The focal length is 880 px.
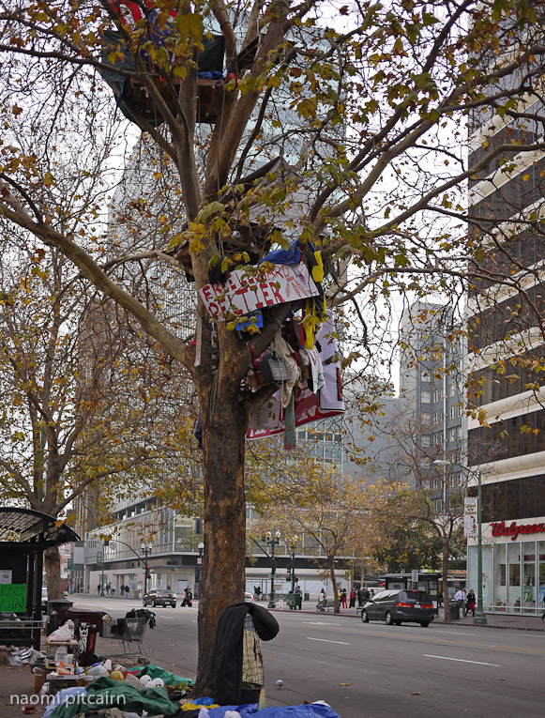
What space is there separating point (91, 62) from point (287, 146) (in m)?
9.14

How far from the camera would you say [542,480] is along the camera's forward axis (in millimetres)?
40844

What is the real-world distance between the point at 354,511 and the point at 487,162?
43758 mm

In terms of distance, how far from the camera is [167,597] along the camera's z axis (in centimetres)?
6244

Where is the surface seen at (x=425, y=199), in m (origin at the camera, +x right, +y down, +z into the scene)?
(2.19, -2.29, 12.65)

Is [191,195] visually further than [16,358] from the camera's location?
No

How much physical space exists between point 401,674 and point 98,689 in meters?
7.28

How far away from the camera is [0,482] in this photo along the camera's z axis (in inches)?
993

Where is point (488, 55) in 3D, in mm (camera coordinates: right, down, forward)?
(3104, -4359, 12680)

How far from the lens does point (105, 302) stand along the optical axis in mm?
16781

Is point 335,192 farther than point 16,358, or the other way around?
point 16,358

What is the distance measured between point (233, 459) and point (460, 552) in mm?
64334

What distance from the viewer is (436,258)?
1365cm

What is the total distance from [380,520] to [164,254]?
3572 cm

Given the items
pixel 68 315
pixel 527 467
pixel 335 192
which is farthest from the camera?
pixel 527 467

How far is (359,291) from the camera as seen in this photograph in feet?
45.3

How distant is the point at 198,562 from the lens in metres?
76.3

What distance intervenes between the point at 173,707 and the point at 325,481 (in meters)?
36.5

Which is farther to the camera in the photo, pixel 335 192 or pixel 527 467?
pixel 527 467

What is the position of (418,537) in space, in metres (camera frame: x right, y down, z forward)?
(11.39, 13.88, 68.62)

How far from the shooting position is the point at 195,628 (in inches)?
1241

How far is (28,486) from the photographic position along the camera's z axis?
2466 centimetres

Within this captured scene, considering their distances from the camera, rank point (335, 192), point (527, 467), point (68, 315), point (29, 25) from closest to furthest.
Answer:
point (29, 25) → point (335, 192) → point (68, 315) → point (527, 467)
